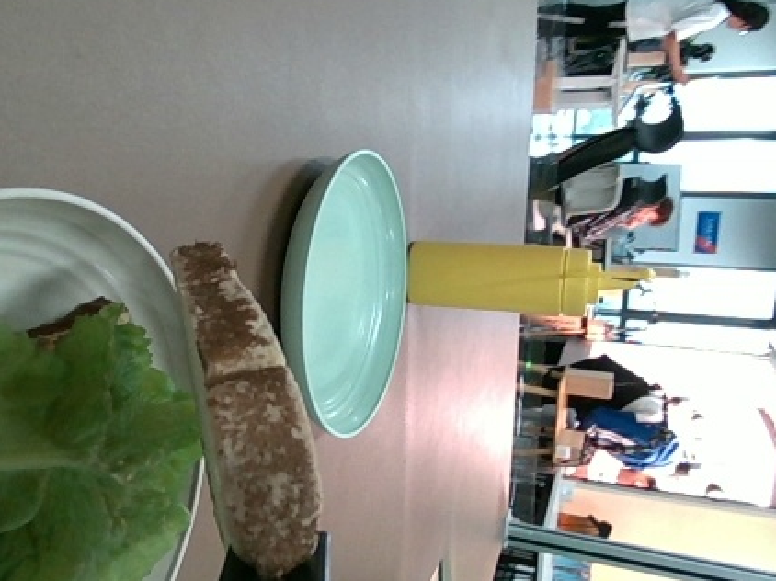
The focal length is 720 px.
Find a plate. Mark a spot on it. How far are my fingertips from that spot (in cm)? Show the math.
Where the fingertips would meet: at (281, 573), depth: about 16.4 cm
Plate: at (342, 304), depth: about 53.5 cm
Ahead = object depth - fingertip depth = 53.5 - 16.4 = 37.1 cm
Right of the fingertips: about 2.3 cm
Down from the fingertips: about -6.2 cm
Total distance = sqrt(ahead^2 + right^2 + down^2) = sqrt(37.1^2 + 2.3^2 + (-6.2)^2) = 37.7 cm
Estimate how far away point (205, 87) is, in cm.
35.4
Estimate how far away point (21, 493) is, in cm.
21.4
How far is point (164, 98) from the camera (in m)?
0.324
